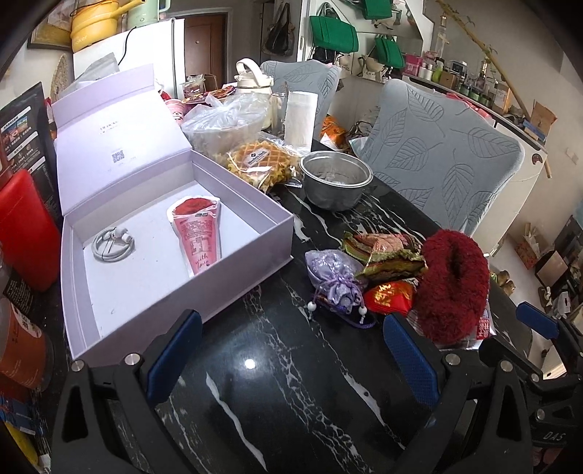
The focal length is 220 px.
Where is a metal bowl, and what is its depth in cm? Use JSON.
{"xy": [345, 170], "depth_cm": 31.0}
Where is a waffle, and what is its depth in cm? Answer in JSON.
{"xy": [264, 168], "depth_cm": 28.7}
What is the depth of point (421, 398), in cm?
6.0
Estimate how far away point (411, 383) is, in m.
0.07
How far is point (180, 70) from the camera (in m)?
0.66
